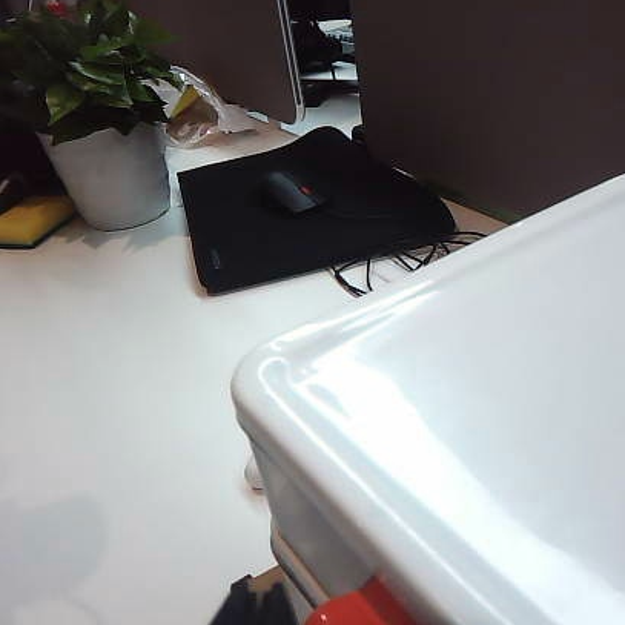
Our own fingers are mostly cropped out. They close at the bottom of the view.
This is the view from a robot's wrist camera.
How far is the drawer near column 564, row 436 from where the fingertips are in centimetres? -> 7.4 cm
